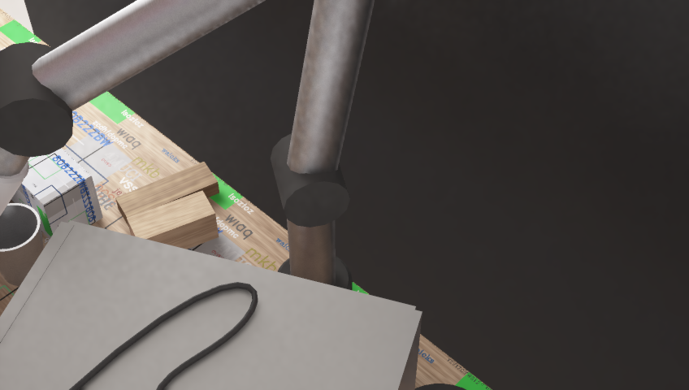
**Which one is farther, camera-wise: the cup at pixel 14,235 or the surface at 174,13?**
cup at pixel 14,235

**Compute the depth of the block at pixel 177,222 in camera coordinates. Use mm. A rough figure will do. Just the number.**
1170

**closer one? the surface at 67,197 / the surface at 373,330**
surface at 373,330

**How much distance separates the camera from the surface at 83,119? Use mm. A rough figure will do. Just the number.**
1344

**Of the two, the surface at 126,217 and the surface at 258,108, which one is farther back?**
surface at 258,108

